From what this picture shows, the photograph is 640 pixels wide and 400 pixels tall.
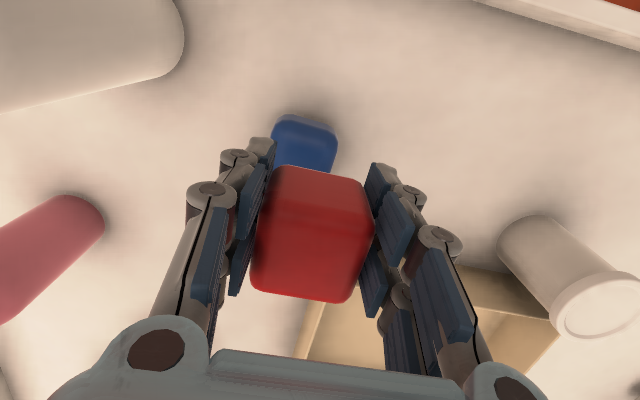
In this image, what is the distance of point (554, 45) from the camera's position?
0.216 metres

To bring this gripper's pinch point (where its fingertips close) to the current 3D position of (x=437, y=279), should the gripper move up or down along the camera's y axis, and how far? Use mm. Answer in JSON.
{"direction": "down", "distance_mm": 18}

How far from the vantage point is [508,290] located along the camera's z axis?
28.5 cm

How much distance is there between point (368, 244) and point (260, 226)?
0.148ft

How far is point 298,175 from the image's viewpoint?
0.144 m

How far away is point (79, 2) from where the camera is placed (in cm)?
11.4

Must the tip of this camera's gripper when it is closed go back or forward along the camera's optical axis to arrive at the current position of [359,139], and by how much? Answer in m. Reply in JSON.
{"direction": "forward", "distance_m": 0.097}

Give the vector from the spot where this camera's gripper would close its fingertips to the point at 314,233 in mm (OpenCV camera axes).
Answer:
(0, 9, -28)

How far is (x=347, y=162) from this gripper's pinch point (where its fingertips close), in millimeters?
115

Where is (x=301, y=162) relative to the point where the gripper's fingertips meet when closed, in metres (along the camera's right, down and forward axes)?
(-0.011, -0.031, 0.063)

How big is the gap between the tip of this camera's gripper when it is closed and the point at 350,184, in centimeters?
2.1

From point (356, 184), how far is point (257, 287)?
0.068 meters

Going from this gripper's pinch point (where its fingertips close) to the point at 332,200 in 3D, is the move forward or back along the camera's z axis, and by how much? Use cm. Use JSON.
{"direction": "back", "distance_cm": 2.0}

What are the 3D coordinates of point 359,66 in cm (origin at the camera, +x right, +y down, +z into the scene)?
(2.9, -9.8, 22.1)

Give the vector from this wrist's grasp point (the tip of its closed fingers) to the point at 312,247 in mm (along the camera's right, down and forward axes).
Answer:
(-1, 15, -25)

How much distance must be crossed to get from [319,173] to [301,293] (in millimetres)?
58

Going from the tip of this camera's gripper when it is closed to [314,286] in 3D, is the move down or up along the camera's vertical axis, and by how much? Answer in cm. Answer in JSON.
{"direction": "down", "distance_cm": 3.4}

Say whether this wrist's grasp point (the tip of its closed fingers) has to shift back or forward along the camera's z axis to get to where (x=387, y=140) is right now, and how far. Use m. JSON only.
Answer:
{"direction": "forward", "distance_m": 0.098}

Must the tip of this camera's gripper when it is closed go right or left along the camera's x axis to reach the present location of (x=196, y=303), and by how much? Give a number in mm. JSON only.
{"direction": "left", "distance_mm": 23}

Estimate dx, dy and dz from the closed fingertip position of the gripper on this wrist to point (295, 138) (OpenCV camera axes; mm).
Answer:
(-14, -46, 56)
